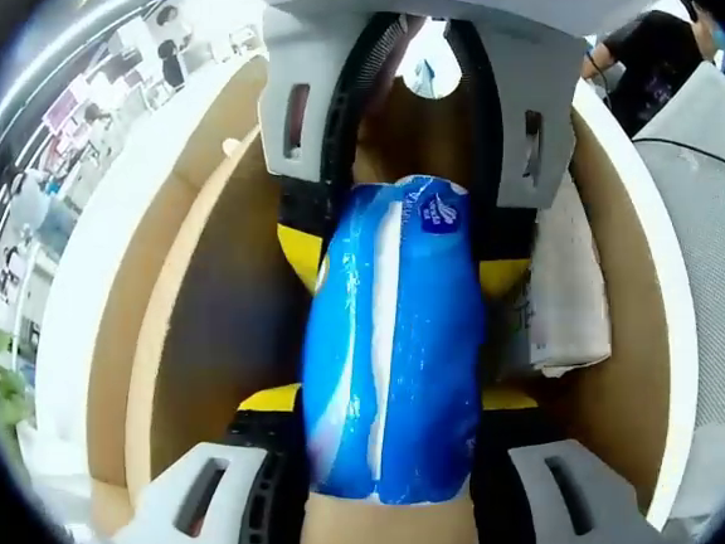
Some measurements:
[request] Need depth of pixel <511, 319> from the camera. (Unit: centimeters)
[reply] about 10.0 cm
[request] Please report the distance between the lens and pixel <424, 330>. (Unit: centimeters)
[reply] about 8.3 cm
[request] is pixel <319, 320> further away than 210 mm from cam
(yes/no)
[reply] no
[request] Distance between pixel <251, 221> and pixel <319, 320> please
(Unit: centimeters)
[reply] about 5.2 cm
